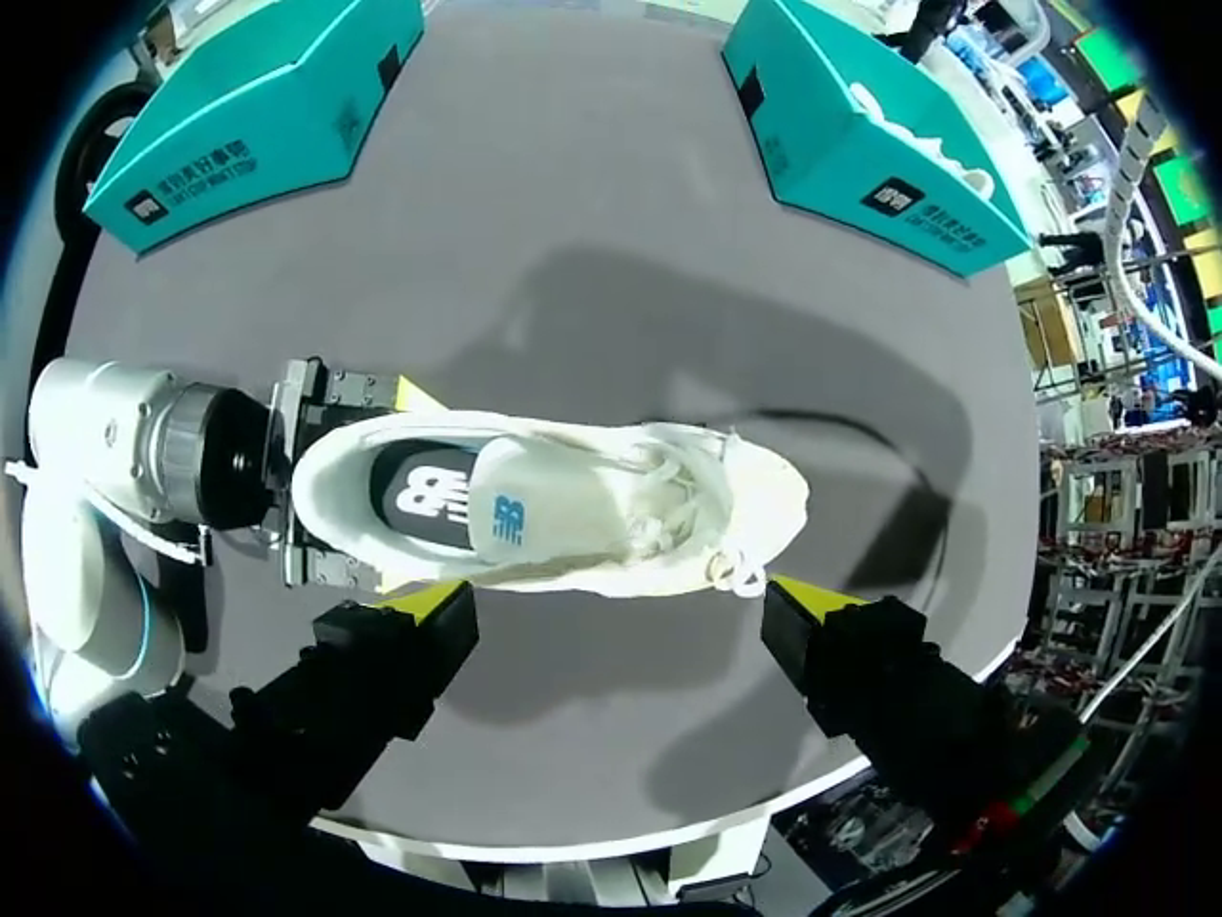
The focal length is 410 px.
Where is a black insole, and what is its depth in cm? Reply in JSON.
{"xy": [422, 476], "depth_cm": 20.8}
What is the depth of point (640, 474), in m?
0.204
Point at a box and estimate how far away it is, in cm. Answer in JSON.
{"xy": [833, 163], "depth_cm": 25.2}
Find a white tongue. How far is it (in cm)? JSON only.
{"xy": [545, 501], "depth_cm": 17.9}
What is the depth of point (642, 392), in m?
0.278
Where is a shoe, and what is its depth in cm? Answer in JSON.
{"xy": [499, 501], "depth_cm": 16.9}
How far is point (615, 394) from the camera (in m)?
0.274
